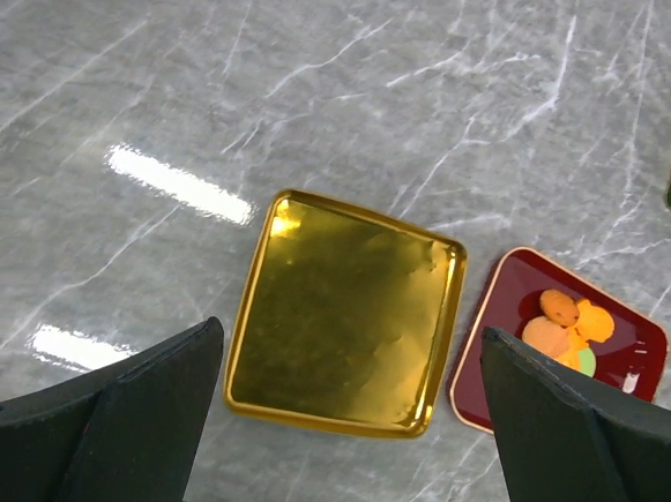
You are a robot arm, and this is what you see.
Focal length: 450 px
How far is the gold tray located at x=348, y=311 in front of your fingers, counting only the gripper's forward direction? Answer in a sentence.
Answer: The approach depth from the fingertips to the gold tray located at x=348, y=311 is about 5.3 inches.
How far is the red tray located at x=635, y=351 in front of your fingers, counting only the gripper's forward direction? Answer in a sentence.
Answer: The approach depth from the fingertips to the red tray located at x=635, y=351 is about 6.7 inches.
How far is the orange cookie located at x=558, y=306 in front of your fingers, counting only the gripper's forward direction? Answer in a sentence.
Answer: The approach depth from the fingertips to the orange cookie located at x=558, y=306 is about 6.7 inches.
